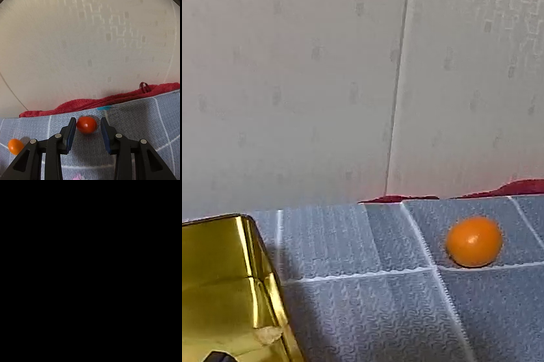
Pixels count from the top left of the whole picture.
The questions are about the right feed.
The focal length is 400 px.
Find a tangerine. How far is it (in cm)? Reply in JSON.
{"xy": [474, 240], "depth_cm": 27.4}
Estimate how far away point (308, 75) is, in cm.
29.4
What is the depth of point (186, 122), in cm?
28.6
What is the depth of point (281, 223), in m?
0.30
